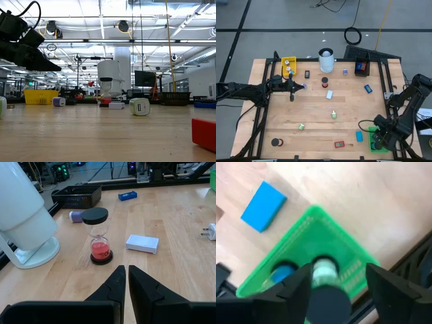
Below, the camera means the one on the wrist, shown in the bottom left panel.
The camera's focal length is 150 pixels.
> Please compute the straight-line distance between the hourglass at [97, 239] and the surface at [67, 191]. Answer in a sentence.
The distance separating the hourglass at [97, 239] and the surface at [67, 191] is roughly 39.1 centimeters.
> So how far is the surface at [104, 181] from the surface at [118, 250]? Answer in a sentence.
A straight line from the surface at [104, 181] to the surface at [118, 250] would be 50.1 centimeters long.
> From where this photo was taken, how far away is the hourglass at [97, 239]? Answer in a sentence.
The depth at the hourglass at [97, 239] is 26.7 centimeters.
